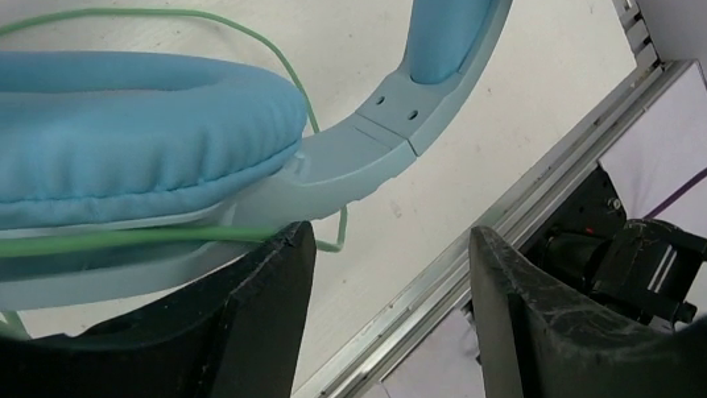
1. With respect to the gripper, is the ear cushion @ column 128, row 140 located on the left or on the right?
left
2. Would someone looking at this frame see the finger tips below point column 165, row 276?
no
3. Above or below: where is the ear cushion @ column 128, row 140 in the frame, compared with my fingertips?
above
